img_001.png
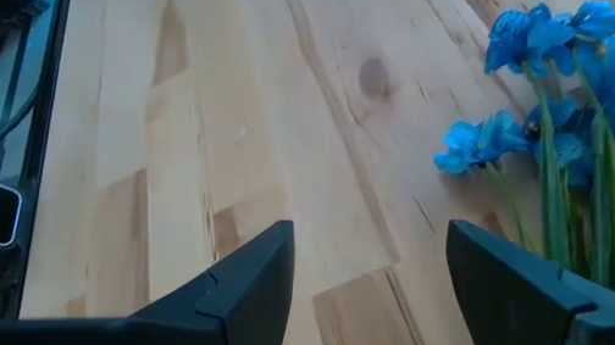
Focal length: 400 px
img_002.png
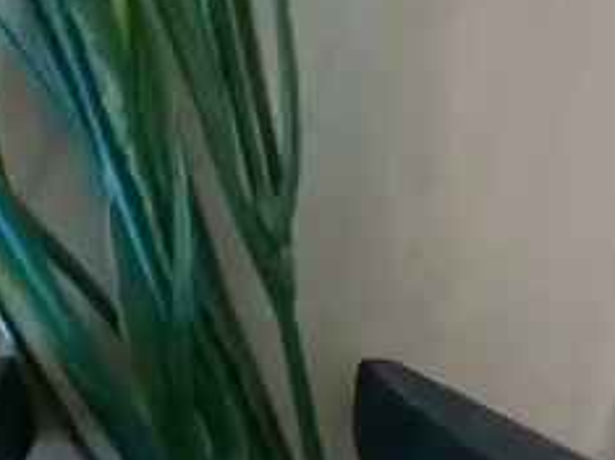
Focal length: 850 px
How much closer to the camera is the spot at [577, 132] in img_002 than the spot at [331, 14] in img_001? 140 mm
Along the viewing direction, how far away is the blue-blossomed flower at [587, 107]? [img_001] about 139 mm
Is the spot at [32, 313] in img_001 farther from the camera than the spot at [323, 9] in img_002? yes
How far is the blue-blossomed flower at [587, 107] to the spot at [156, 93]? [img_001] about 266 mm
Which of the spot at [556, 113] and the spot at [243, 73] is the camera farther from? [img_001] the spot at [243, 73]
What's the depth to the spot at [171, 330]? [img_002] about 95 mm
